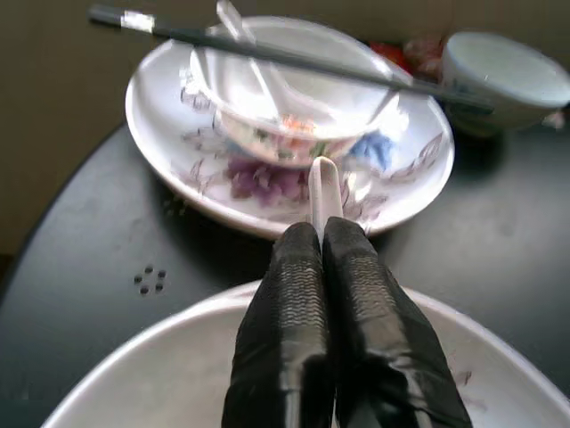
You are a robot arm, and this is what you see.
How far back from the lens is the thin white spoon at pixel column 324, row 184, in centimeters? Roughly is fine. approximately 12 cm
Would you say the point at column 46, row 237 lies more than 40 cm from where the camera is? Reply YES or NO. NO
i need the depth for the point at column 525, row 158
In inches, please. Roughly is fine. approximately 12 in
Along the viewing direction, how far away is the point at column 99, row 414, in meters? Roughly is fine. approximately 0.11 m
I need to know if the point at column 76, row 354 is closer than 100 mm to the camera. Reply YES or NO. NO
